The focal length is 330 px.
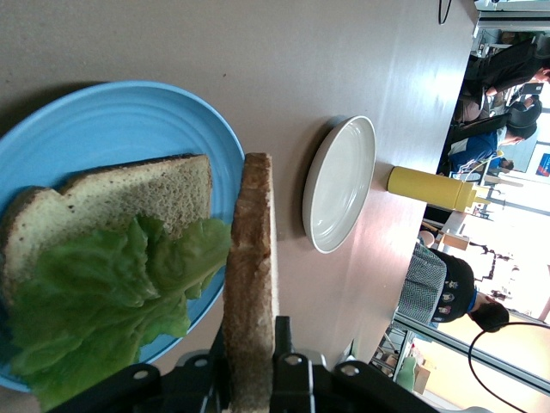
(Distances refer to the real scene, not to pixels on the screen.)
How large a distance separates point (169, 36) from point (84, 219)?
0.423 ft

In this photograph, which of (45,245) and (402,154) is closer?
(45,245)

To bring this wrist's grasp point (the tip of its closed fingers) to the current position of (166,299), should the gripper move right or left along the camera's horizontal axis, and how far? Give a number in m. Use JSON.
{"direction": "left", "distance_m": 0.065}

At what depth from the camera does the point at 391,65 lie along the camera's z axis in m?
0.559

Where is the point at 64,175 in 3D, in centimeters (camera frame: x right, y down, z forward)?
(-11.9, -2.0, 18.4)

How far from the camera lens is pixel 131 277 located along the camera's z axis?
204 millimetres

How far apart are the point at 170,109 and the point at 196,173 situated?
2.13 inches

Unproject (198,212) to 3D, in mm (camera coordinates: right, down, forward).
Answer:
(-64, 2, 270)

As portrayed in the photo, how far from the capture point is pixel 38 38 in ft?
0.528

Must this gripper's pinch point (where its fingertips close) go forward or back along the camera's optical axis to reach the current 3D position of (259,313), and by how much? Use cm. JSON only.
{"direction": "back", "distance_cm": 4.7}

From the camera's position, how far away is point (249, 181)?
0.156 meters

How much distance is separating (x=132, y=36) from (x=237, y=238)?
152 mm

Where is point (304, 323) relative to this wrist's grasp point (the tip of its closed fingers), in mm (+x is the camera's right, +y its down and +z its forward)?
(57, 136, 415)

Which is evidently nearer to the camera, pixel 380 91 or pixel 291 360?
pixel 291 360

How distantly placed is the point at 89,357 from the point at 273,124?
0.813 feet

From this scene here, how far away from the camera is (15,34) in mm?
154

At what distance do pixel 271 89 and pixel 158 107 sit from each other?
134mm

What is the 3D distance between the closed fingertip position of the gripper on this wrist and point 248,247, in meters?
0.062

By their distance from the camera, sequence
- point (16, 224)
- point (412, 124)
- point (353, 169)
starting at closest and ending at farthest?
point (16, 224) → point (353, 169) → point (412, 124)

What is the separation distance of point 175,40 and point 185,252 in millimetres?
143

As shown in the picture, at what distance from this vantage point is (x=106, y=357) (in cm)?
20.7

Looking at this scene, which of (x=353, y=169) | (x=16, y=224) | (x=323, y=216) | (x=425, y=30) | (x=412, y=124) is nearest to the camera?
(x=16, y=224)

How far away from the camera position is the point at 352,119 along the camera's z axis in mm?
431

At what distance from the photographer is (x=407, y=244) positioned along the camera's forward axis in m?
1.262

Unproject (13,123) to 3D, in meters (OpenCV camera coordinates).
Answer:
(-0.130, -0.043, 0.162)

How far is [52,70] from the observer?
16.9cm

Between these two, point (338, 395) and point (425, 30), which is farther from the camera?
point (425, 30)
